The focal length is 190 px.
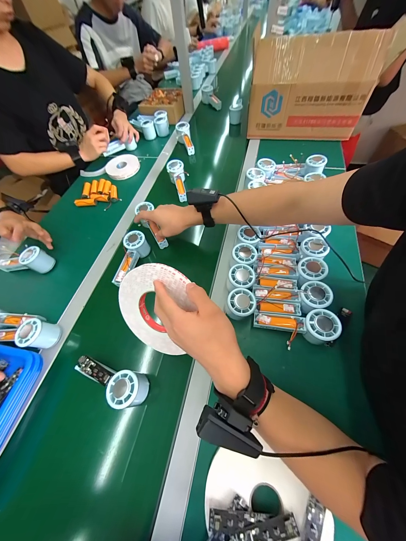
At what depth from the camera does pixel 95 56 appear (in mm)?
993

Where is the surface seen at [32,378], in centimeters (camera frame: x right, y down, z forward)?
(-33.9, 21.5, 38.4)

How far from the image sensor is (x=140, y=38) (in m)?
1.131

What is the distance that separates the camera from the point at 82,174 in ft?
2.555

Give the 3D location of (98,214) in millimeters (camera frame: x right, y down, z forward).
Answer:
(-354, -190, 656)

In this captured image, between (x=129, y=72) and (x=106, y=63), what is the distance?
0.199 m

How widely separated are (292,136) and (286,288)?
2.211 ft

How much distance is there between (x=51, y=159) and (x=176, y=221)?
0.632 metres

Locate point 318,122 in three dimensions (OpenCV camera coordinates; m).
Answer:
(0.416, -0.535, 0.700)

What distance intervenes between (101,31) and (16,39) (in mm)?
674

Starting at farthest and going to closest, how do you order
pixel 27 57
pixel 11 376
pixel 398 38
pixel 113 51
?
1. pixel 113 51
2. pixel 27 57
3. pixel 398 38
4. pixel 11 376

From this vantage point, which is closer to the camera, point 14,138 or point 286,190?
point 286,190

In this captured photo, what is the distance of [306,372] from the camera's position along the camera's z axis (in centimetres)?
36.7

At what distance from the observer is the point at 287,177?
60.7cm

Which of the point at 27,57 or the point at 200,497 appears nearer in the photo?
the point at 200,497

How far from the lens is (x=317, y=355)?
0.382 m

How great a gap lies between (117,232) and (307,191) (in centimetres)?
50.5

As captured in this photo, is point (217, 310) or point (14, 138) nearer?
point (217, 310)

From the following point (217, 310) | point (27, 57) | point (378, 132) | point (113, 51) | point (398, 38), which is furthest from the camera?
point (378, 132)

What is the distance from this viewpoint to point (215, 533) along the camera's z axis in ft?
0.864

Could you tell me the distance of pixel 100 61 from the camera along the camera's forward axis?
1042mm

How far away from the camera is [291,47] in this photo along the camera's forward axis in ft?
1.881

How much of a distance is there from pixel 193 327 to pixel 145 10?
2047 millimetres
